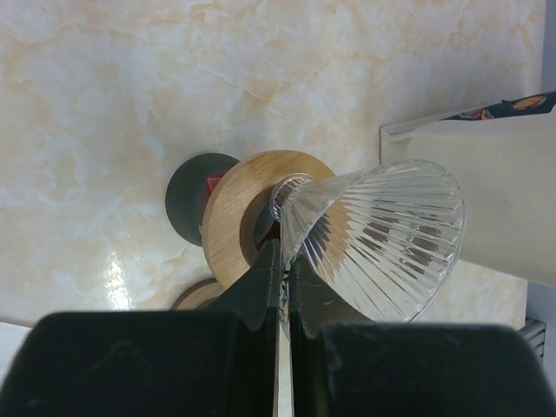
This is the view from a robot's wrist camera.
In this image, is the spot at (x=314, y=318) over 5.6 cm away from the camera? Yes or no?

Yes

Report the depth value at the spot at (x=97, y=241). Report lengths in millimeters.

Looks like 289 mm.

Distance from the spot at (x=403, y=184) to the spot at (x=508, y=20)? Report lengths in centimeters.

The distance is about 54.1 cm.

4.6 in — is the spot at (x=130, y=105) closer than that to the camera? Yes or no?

No

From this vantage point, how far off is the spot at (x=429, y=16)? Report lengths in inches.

Looks like 17.1 in.

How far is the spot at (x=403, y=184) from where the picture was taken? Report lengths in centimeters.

15.5 cm from the camera.

